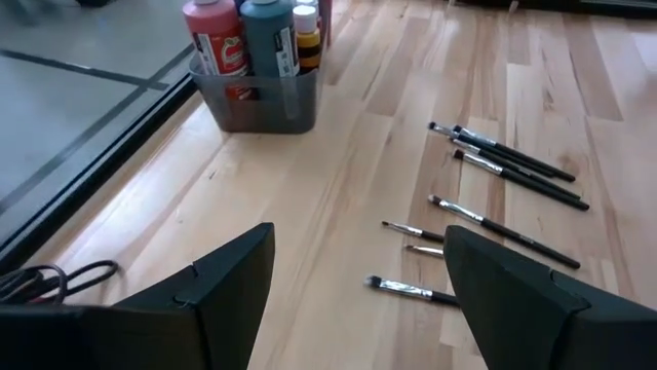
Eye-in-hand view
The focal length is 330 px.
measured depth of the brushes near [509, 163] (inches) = 14.1
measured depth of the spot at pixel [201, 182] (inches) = 14.0
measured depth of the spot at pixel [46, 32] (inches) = 98.4
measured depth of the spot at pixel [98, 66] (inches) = 85.9
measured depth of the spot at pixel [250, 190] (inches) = 13.6
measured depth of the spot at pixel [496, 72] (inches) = 18.6
